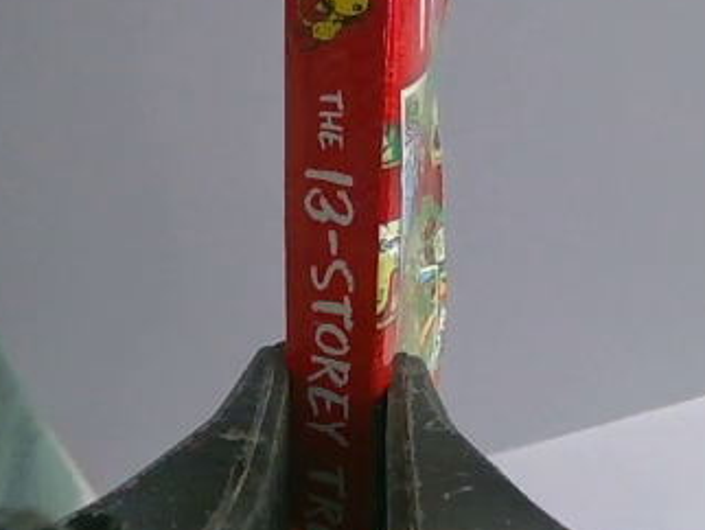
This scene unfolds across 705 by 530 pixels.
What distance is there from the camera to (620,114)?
22.23 inches

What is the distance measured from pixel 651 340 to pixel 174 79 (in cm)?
49.8

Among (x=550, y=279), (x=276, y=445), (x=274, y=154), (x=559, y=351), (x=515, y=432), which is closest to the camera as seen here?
(x=276, y=445)

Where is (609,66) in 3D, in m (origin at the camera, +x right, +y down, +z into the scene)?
(0.162, -0.125, 0.533)

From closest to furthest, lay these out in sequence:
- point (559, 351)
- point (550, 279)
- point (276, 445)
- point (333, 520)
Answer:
1. point (333, 520)
2. point (276, 445)
3. point (550, 279)
4. point (559, 351)

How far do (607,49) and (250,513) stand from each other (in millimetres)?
498

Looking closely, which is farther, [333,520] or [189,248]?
[189,248]

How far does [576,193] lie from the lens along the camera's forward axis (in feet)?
2.009

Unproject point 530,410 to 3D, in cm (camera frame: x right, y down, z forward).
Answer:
(17.2, 14.0, 82.0)

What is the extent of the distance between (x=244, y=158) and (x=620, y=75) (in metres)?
0.245

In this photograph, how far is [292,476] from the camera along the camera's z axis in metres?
0.091

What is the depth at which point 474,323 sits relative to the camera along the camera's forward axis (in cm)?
70.2

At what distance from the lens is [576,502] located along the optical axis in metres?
0.826

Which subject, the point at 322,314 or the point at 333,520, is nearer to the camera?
the point at 333,520

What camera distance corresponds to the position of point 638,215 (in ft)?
2.106

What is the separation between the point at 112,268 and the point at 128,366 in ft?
0.349

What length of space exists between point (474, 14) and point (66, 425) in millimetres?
457

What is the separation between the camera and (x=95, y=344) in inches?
25.09

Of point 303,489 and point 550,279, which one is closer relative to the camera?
point 303,489

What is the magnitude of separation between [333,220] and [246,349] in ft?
1.856

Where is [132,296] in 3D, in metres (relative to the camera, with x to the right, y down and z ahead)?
(-0.154, 0.022, 0.609)

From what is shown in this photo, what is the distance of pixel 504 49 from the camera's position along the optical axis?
0.510 metres

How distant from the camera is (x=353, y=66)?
109 millimetres
